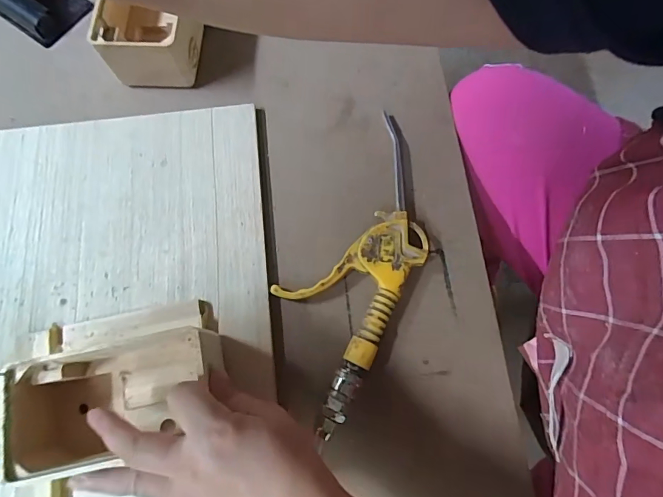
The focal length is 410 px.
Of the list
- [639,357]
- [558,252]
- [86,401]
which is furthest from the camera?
[86,401]

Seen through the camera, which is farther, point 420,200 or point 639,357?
point 420,200

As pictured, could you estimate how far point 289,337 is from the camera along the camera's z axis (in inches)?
12.77

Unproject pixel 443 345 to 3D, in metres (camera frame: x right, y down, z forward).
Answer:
(0.088, 0.076, 0.320)

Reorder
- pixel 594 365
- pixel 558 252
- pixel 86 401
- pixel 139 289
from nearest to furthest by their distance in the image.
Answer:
pixel 594 365, pixel 558 252, pixel 86 401, pixel 139 289

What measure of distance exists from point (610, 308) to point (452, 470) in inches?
6.82

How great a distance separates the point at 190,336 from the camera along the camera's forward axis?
26.5cm

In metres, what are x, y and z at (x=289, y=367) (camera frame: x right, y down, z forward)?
(-0.033, 0.093, 0.317)

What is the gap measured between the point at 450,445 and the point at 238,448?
0.533 feet

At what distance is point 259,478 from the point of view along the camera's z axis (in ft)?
0.714

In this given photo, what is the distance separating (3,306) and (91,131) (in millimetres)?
163

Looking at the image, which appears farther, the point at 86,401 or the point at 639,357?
the point at 86,401

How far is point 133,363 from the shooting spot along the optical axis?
0.294 m

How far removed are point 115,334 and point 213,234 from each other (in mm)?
105

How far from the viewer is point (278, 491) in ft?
0.705

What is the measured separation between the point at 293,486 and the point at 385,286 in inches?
5.94

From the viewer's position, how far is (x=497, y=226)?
40.8 cm

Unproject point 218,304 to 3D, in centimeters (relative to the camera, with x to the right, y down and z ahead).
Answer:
(-9.0, 4.4, 32.3)

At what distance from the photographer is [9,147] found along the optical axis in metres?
0.359

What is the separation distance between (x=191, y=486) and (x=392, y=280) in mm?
187

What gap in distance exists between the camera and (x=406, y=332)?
1.072 feet

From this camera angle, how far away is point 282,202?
35.5cm

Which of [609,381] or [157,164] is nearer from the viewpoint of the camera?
[609,381]
